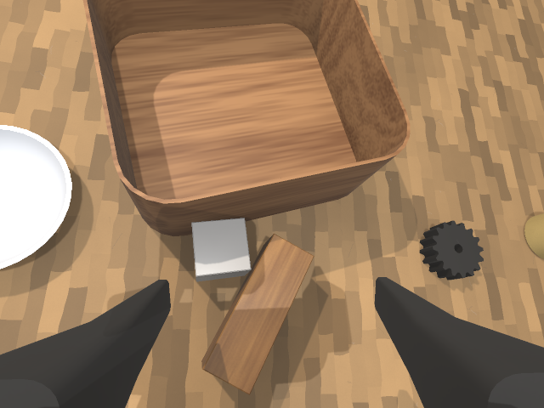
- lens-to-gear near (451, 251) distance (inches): 9.9
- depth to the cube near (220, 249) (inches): 8.0
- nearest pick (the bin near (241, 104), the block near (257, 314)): block
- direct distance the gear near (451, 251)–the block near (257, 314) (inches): 6.1
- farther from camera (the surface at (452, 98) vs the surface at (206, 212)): surface at (452, 98)
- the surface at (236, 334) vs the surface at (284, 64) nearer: surface at (236, 334)
